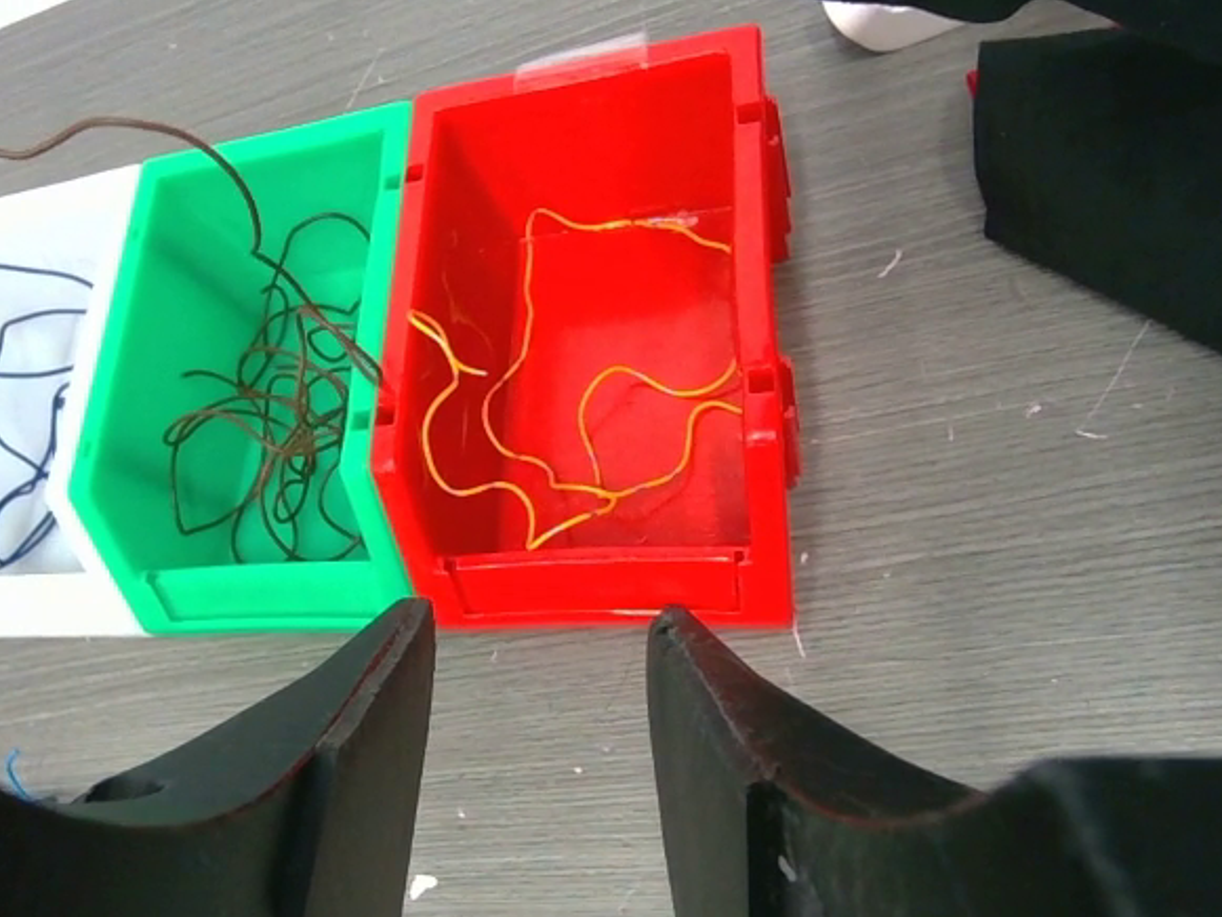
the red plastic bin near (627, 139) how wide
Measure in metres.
0.118 meters
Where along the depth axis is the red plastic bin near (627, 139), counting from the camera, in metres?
0.319 meters
